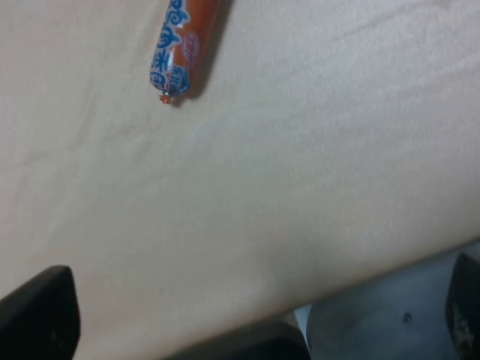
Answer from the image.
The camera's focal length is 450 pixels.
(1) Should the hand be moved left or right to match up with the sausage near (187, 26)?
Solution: From what I can see, left.
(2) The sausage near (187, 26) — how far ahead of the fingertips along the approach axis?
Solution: Around 179 mm forward.
